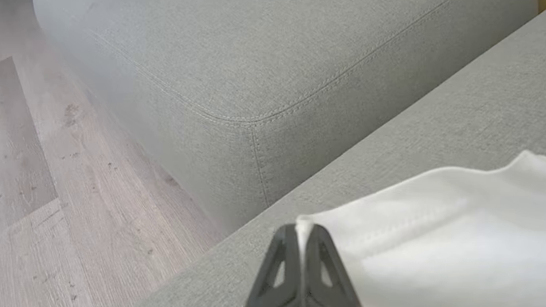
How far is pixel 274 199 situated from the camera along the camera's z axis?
416mm

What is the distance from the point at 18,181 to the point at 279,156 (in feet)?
3.100

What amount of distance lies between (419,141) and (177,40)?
0.379m

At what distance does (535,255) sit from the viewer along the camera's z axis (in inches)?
6.73

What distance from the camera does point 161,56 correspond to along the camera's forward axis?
0.539 metres

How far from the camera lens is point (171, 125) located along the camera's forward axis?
50.8 cm

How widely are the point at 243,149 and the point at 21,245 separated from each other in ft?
2.376

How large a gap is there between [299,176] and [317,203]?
142mm

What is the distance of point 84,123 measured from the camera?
1.193m

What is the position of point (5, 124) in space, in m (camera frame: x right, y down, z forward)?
(-0.868, -0.092, 1.327)

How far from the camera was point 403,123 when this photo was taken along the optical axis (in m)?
0.304

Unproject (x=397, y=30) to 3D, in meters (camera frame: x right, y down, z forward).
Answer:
(0.143, -0.141, 0.458)

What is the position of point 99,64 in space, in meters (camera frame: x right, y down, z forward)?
(-0.291, -0.149, 0.698)

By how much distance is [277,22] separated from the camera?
488mm

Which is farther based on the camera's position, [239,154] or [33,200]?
[33,200]

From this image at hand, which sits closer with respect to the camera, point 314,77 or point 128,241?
point 314,77

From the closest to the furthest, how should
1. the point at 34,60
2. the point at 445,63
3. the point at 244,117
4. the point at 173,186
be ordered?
1. the point at 244,117
2. the point at 445,63
3. the point at 173,186
4. the point at 34,60

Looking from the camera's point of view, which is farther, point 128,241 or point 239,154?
point 128,241

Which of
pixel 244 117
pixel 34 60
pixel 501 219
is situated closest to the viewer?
pixel 501 219

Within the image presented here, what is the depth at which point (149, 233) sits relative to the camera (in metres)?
0.792

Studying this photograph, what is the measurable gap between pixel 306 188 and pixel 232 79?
0.198m

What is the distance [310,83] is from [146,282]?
19.47 inches

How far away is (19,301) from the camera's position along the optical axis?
0.750 meters
